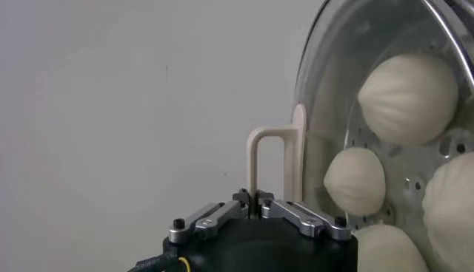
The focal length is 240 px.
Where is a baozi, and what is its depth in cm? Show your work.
Position in the image: (407, 97)
Edges: (394, 57), (425, 141)
Size in pixels = √((425 - 394)² + (141 - 57)²) = 90 px
Physical size ≈ 7.4 cm
Distance from the camera = focal length × physical size / size in pixels = 240 × 7.4 / 90 = 19.7 cm
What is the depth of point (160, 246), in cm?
54.6
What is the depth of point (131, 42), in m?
0.509
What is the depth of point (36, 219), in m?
0.534
